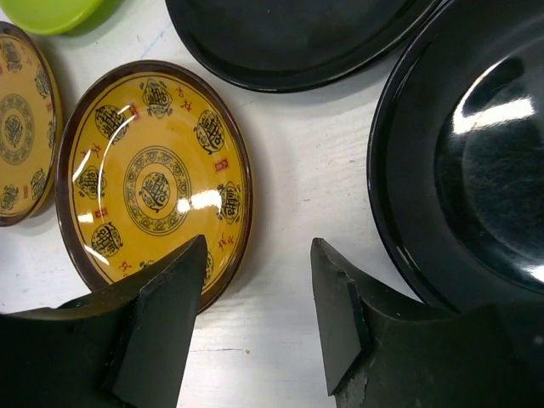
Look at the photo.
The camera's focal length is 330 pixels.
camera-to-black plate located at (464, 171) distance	12.7 centimeters.
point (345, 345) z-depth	8.0 centimeters.
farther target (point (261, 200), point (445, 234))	Point (261, 200).
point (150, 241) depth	20.6 centimeters.
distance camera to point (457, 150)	12.7 centimeters.
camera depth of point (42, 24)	22.0 centimeters.
